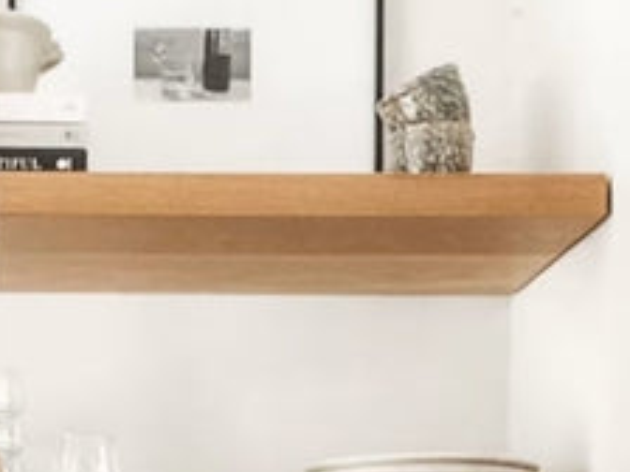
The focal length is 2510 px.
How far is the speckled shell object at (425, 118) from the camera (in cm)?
264.8
